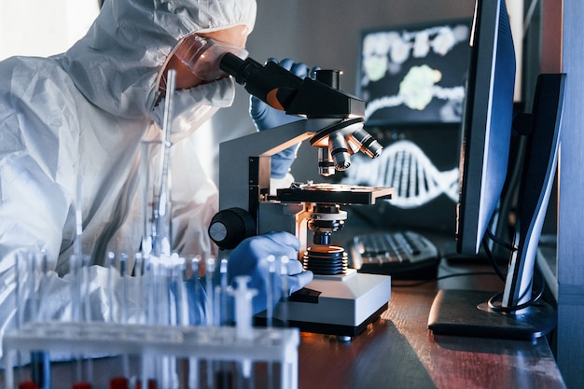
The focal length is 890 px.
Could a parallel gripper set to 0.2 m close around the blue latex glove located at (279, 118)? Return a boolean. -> True
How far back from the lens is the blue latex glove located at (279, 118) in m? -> 1.42 m
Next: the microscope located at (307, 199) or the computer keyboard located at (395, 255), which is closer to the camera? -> The microscope
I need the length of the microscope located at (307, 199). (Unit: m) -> 0.35 m
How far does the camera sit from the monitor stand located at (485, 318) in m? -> 1.09 m
